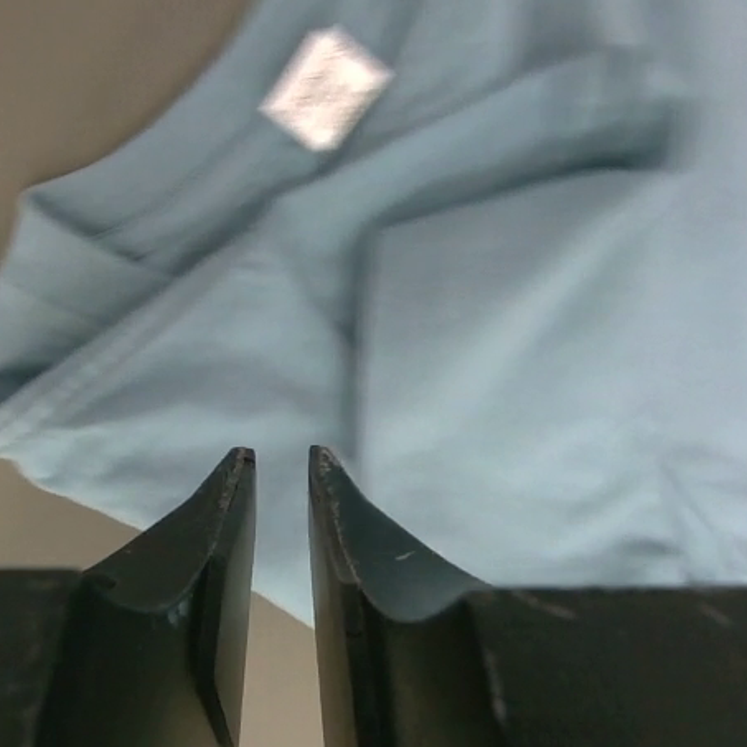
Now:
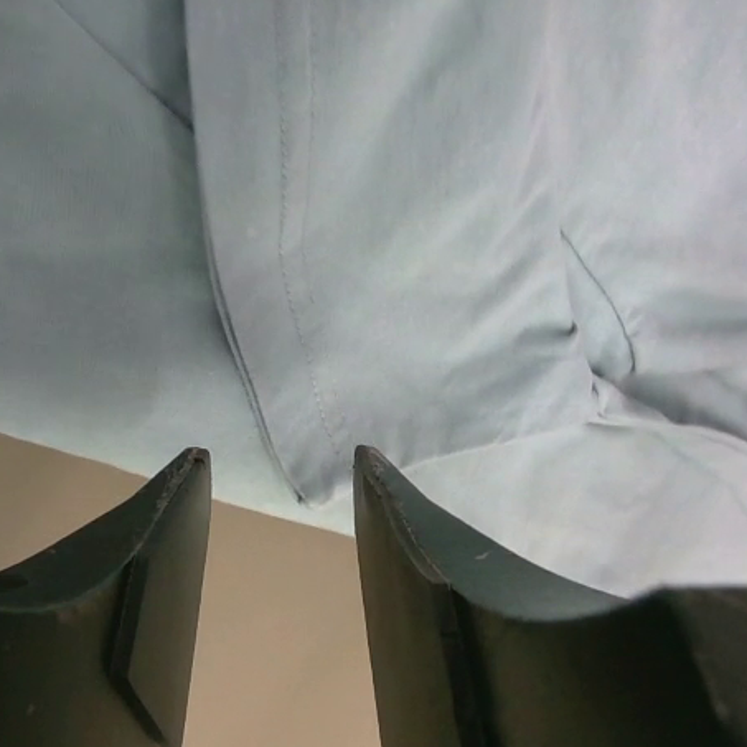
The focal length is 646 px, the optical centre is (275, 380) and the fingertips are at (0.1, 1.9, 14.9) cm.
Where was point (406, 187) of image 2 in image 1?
[522, 412]
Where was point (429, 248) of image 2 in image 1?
[538, 460]
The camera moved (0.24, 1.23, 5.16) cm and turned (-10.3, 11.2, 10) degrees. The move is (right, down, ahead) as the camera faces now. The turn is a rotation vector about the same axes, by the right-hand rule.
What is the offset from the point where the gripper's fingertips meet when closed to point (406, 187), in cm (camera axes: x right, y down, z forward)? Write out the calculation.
Same point in image 1: (522, 412)
Lens distortion: small
Without the rotation = (522, 412) rotated by (10.3, -11.2, -10) degrees = (380, 266)
Parallax in y = 266 − 187 = 79 px
Pixels from centre = 266 − 380 = -114 px
Depth = (focal length × move down − pixels from centre × move ahead) / parallax = (646 × 1.23 − (-114) × 5.16) / 79 = (794.58 − (-588.24)) / 79 = 1382.82 / 79 = 17.5 cm
Right of the camera = (x − centre x) × depth / focal length = (406 − 275) × 17.5 / 646 = 3.5 cm
Down from the camera = (y − centre y) × depth / focal length = (187 − 380) × 17.5 / 646 = -5.2 cm
Offset = (right, down, depth) − fingertips = (3.5, -5.2, 17.5) − (0.1, 1.9, 14.9) = (3.4, -7.1, 2.6) cm
Would closing now pinch that exact spot? no
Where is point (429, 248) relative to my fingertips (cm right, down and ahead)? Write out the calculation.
Same point in image 1: (538, 460)
Lens distortion: small
Without the rotation = (538, 460) rotated by (10.3, -11.2, -10) degrees = (400, 309)
Parallax in y = 309 − 248 = 61 px
Pixels from centre = 309 − 380 = -71 px
Depth = (focal length × move down − pixels from centre × move ahead) / parallax = (646 × 1.23 − (-71) × 5.16) / 61 = (794.58 − (-366.36)) / 61 = 1160.94 / 61 = 19.0 cm
Right of the camera = (x − centre x) × depth / focal length = (429 − 275) × 19.0 / 646 = 4.5 cm
Down from the camera = (y − centre y) × depth / focal length = (248 − 380) × 19.0 / 646 = -3.9 cm
Offset = (right, down, depth) − fingertips = (4.5, -3.9, 19.0) − (0.1, 1.9, 14.9) = (4.4, -5.8, 4.1) cm
Would closing now pinch that exact spot? no
